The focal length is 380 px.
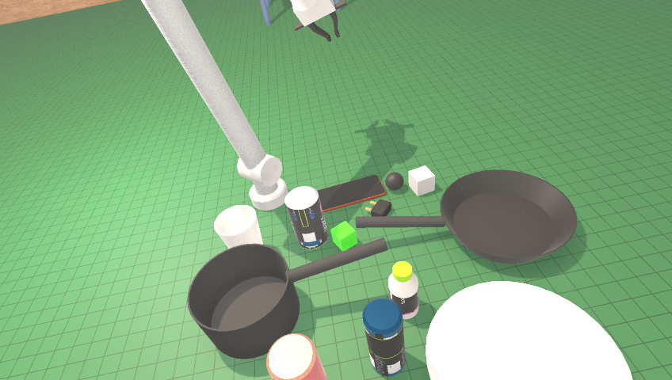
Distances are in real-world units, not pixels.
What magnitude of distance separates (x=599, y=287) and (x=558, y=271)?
0.202ft

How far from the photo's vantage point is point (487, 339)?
1.916 feet

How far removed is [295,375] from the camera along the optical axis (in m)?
0.468

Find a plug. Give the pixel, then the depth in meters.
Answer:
(379, 208), 0.809 meters

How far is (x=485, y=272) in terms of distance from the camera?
0.678 m

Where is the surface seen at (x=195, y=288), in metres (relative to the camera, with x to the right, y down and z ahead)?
(-0.239, 0.168, 0.644)

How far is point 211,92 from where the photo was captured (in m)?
0.677

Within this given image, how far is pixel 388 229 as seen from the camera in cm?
78.9

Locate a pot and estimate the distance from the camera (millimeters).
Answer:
(253, 292), 717 millimeters

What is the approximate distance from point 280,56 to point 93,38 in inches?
59.11

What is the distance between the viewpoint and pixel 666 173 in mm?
790

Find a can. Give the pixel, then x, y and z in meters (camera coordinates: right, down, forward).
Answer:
[385,336], at (0.064, 0.188, 0.486)

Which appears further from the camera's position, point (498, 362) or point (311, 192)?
point (311, 192)

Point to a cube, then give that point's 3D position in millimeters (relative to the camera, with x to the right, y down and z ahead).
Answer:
[421,180], at (188, -20, 827)

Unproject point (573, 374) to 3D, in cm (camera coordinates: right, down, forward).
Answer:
(33.1, 25.8, 52.9)

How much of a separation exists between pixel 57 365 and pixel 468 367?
697 mm

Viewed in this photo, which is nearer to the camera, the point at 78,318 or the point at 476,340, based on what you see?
the point at 476,340

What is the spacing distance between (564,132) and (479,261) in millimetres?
480

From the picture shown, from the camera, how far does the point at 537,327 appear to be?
586mm

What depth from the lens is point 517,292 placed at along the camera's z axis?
62.4 cm

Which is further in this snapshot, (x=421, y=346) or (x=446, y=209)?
(x=446, y=209)
